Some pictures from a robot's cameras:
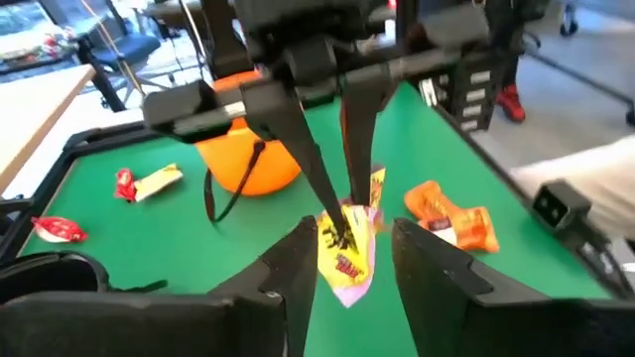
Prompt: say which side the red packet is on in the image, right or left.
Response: left

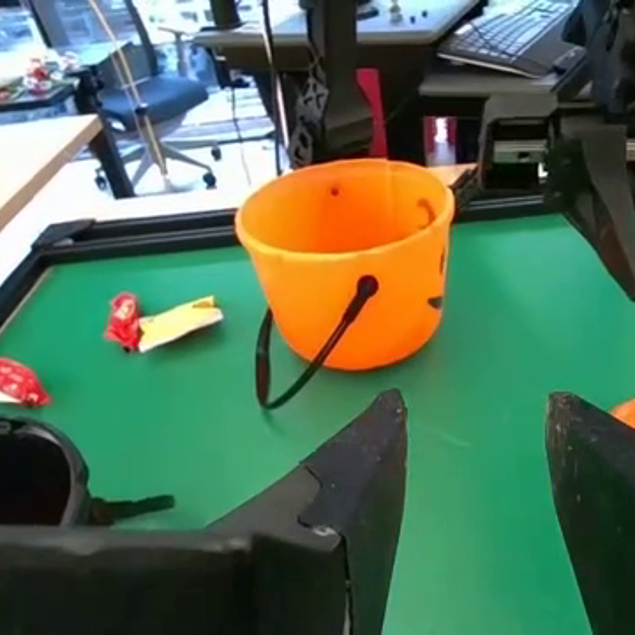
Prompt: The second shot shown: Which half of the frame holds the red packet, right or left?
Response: left

